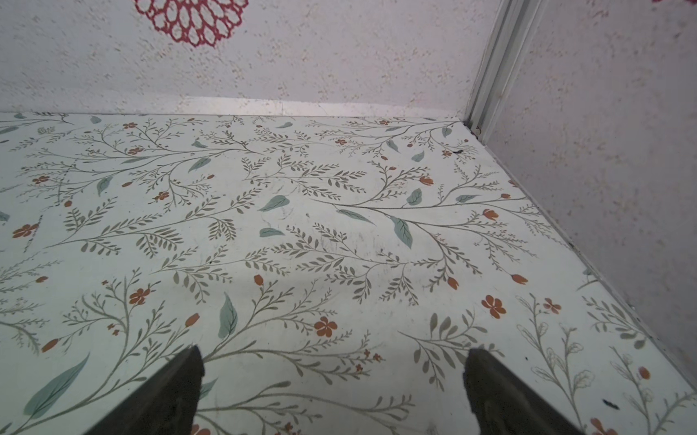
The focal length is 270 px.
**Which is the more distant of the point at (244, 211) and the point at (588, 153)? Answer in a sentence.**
The point at (588, 153) is the more distant one.

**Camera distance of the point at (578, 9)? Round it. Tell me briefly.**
Depth: 32 centimetres.

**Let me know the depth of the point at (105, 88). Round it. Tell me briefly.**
42 centimetres.

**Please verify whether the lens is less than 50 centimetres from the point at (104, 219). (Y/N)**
Y.

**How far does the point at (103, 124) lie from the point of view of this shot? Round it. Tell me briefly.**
Close to 37 centimetres.

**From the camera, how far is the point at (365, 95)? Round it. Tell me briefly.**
Around 47 centimetres.

